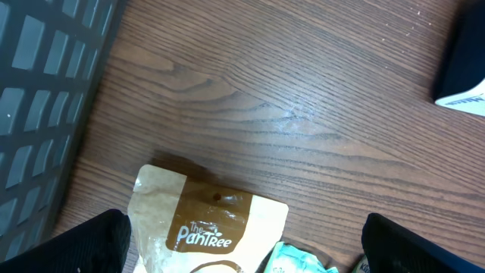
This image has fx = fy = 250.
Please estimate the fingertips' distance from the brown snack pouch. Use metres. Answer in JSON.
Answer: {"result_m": 0.145}
